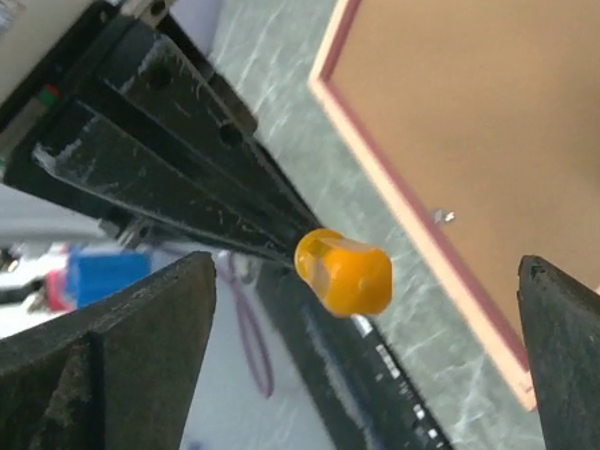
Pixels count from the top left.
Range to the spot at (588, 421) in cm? approximately 9.0 cm
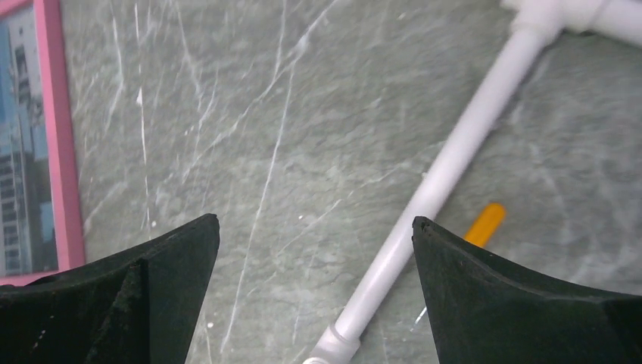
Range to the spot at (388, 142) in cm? approximately 31.2 cm
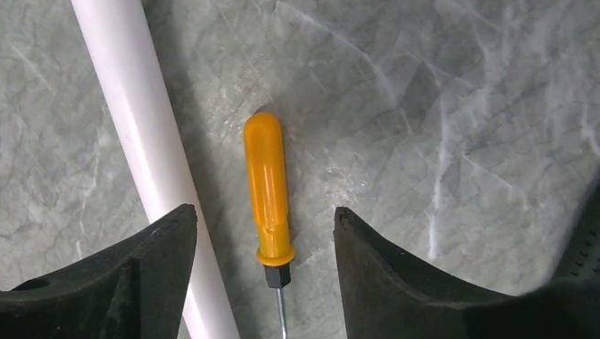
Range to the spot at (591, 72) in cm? approximately 15.6 cm
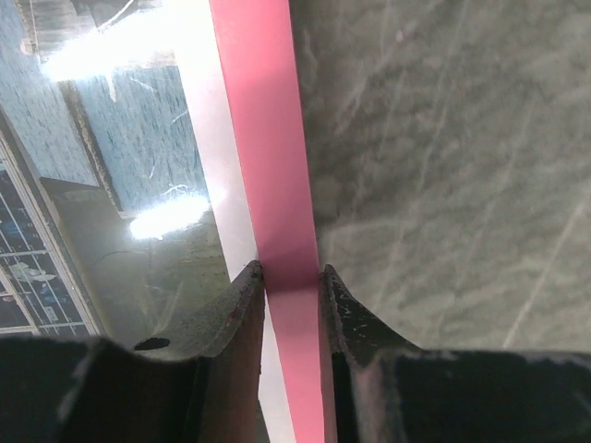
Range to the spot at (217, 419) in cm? approximately 7.2 cm
